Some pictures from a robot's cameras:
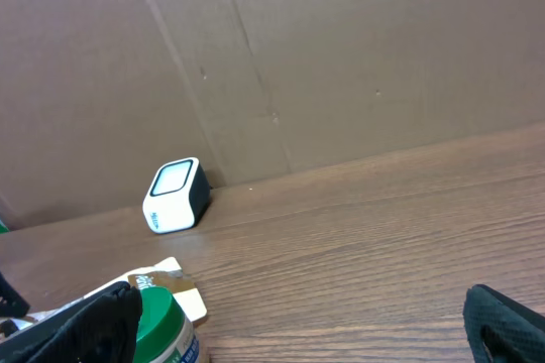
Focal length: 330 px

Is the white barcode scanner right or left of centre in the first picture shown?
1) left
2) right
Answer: 1
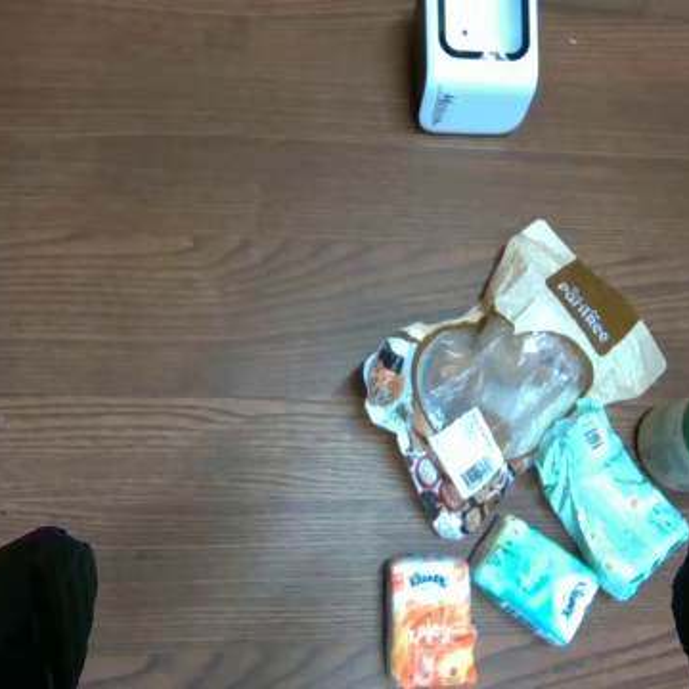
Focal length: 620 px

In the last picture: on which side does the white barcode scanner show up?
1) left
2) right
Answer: 2
